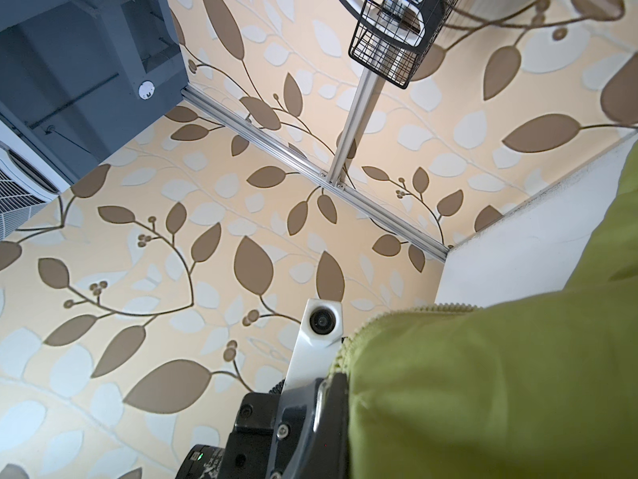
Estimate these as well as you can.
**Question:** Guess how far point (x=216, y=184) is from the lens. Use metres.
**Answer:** roughly 0.815 metres

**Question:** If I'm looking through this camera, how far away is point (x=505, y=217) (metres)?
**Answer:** roughly 0.573 metres

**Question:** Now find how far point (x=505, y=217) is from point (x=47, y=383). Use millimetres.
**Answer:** roughly 1003 millimetres

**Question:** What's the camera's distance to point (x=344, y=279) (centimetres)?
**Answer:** roughly 77.7 centimetres

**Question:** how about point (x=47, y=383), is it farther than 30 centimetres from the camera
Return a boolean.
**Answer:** true

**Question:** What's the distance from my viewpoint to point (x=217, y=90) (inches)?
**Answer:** roughly 33.0 inches

